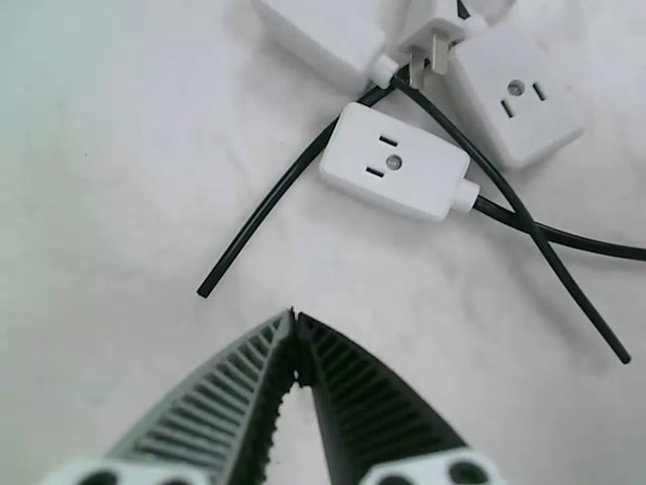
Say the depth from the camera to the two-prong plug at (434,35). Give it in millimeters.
150 millimeters
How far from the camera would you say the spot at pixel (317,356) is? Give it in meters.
0.116 meters
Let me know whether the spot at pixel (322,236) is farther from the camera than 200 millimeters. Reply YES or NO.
NO
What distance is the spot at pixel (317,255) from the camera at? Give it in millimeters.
170 millimeters
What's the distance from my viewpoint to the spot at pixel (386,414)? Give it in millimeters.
95 millimeters
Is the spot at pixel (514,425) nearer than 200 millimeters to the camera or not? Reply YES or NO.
YES
